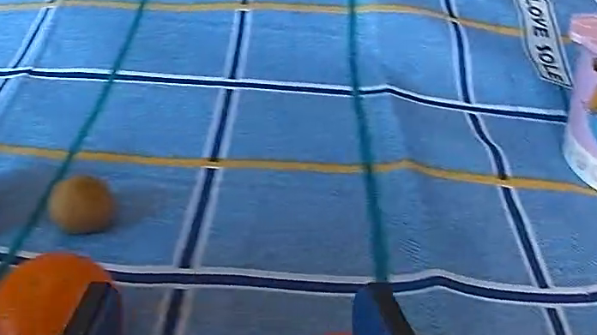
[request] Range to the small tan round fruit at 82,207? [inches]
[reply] 8.7 inches
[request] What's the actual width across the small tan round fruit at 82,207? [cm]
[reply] 3.0 centimeters
